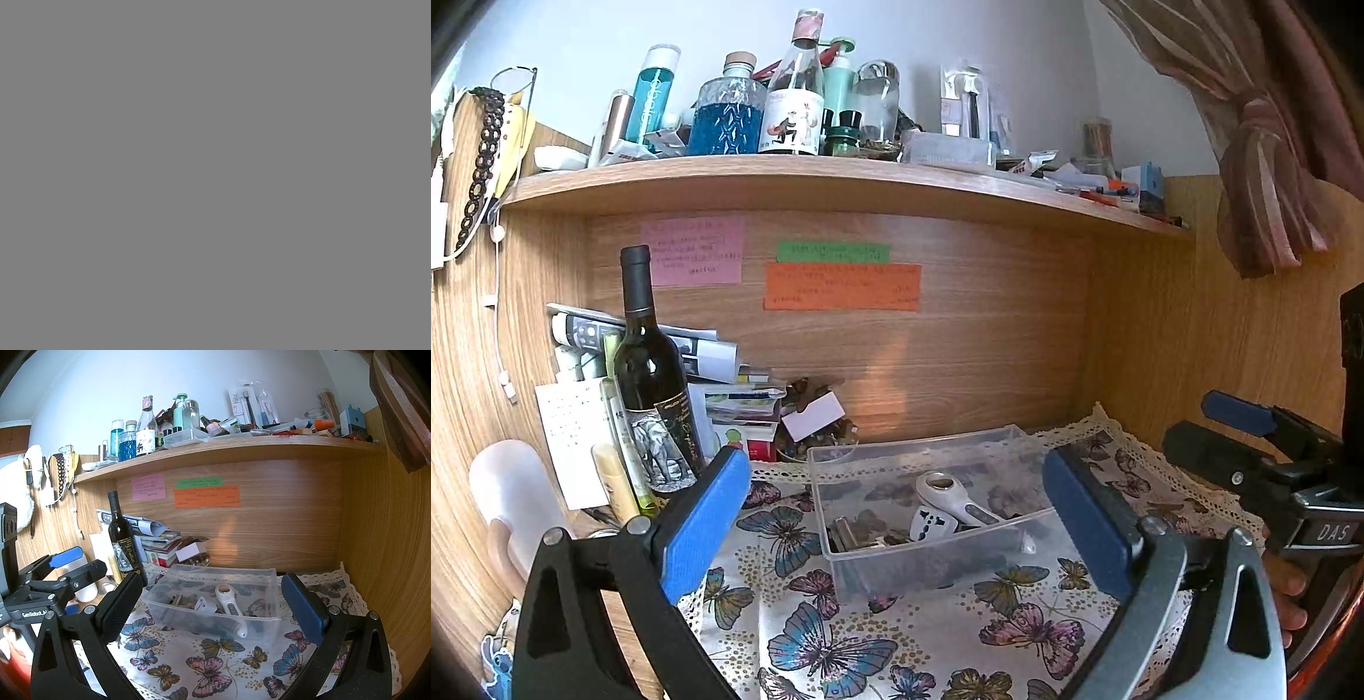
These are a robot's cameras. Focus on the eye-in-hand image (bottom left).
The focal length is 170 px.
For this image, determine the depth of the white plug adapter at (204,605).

30.7 centimeters.

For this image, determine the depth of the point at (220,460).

38.8 centimeters.

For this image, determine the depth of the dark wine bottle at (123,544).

38.8 centimeters.

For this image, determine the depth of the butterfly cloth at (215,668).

19.9 centimeters.

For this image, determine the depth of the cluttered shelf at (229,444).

22.6 centimeters.

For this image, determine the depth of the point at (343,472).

33.1 centimeters.

